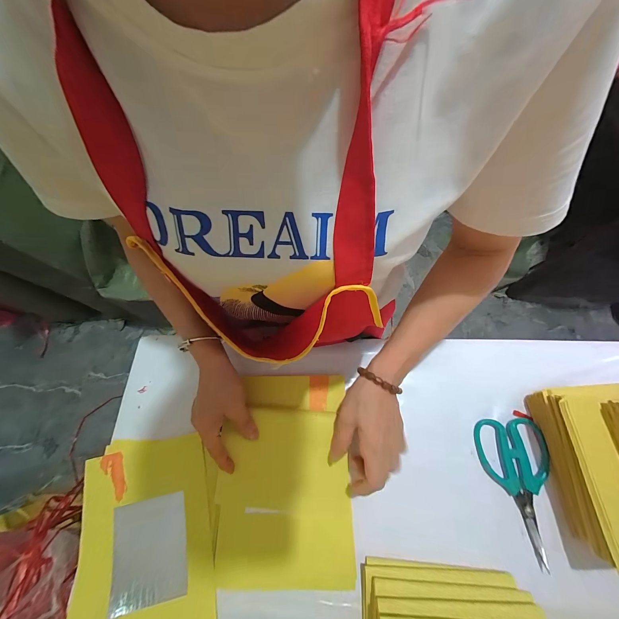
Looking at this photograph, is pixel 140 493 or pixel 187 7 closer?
pixel 187 7

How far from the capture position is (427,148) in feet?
0.48

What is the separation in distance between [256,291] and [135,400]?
32.3 cm

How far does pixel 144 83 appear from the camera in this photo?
0.12 meters

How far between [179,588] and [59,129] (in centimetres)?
45.0

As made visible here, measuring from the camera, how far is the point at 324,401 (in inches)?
14.24

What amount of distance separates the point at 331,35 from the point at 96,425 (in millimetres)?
1631

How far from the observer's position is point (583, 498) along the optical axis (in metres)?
0.29

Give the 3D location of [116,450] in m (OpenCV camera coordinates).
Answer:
(-0.262, 0.192, 0.360)

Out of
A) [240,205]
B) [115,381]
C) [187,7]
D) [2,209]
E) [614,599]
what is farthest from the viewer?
[115,381]

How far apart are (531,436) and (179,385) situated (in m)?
0.49

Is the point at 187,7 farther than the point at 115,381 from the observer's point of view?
No

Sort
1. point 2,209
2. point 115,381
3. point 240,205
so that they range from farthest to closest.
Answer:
point 115,381
point 2,209
point 240,205

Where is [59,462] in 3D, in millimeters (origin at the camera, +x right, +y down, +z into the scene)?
(-1077, 658, 1144)

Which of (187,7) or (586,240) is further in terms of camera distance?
(586,240)

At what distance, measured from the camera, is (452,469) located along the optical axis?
0.37m

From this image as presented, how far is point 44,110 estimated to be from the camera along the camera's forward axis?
146mm

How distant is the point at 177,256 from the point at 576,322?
1834 mm

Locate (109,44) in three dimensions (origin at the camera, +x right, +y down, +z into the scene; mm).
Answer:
(-87, -116, 116)

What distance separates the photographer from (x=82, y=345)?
4.563 ft

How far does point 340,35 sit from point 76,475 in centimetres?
165.2

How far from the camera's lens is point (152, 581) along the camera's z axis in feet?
1.00

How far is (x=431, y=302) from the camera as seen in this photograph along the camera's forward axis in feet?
0.96
